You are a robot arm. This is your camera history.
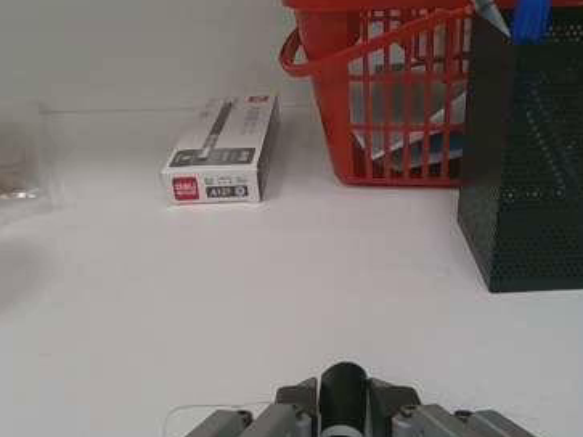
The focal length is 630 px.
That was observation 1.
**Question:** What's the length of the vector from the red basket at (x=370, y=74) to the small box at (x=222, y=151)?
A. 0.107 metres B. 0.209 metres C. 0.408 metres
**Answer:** A.

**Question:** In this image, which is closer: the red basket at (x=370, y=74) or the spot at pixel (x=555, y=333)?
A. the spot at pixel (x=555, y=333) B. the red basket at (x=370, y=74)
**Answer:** A.

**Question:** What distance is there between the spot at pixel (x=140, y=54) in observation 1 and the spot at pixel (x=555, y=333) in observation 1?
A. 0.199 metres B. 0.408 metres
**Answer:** B.

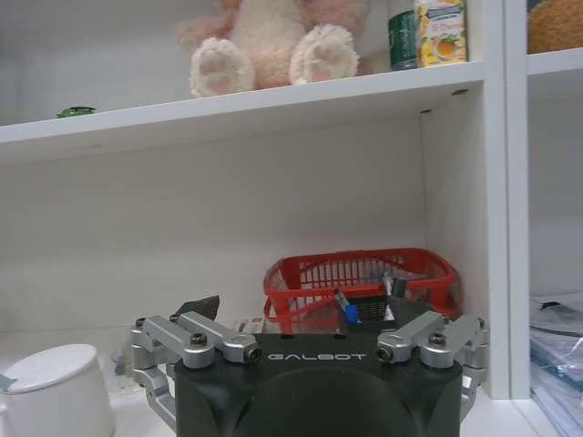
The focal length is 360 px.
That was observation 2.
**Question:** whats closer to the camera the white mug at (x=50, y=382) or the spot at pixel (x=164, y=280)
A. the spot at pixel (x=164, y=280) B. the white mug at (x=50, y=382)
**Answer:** B.

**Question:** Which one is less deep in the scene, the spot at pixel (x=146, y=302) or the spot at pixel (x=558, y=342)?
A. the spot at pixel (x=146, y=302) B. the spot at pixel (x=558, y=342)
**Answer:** B.

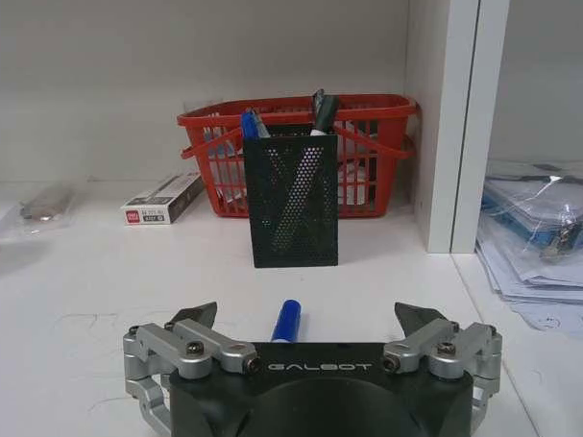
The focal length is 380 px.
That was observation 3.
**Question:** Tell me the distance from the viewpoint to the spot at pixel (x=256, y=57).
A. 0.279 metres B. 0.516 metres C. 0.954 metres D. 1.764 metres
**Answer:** B.

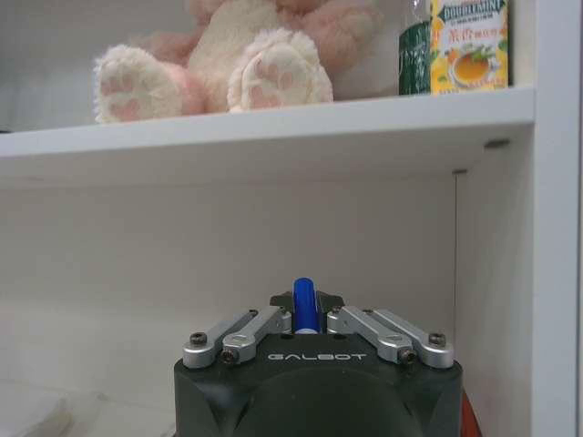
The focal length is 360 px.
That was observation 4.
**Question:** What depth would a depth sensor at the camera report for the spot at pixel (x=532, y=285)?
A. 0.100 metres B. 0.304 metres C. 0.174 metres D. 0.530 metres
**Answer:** C.

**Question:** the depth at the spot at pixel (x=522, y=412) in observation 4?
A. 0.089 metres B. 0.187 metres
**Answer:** B.

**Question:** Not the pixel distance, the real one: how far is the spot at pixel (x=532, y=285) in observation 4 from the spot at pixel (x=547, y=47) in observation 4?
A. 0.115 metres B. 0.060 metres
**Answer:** A.

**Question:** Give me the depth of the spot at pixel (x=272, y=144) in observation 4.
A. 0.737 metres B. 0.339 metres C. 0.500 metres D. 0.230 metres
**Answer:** D.

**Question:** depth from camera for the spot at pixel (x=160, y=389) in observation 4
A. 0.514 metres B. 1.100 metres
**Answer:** A.

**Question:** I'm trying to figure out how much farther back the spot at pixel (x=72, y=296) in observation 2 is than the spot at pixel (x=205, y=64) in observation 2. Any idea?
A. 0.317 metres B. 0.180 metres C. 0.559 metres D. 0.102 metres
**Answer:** A.

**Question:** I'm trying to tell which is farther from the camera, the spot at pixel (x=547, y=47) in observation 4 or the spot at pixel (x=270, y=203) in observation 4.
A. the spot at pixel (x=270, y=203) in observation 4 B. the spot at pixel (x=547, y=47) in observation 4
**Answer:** A.

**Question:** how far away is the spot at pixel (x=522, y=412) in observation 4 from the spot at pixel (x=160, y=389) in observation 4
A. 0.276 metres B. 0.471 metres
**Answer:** B.

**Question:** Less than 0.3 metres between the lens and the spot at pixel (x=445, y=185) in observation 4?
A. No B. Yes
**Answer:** A.

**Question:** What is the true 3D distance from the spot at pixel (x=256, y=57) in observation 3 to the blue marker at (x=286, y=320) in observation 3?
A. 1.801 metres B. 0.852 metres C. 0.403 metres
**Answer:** C.

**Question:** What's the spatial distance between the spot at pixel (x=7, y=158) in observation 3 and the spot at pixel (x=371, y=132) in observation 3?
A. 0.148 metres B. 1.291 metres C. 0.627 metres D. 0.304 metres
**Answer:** C.

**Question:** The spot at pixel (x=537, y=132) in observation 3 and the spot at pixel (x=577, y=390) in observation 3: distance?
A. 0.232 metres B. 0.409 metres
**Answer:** B.

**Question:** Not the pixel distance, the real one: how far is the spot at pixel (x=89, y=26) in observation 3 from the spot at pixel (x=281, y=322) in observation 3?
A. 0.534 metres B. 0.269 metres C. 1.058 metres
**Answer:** A.

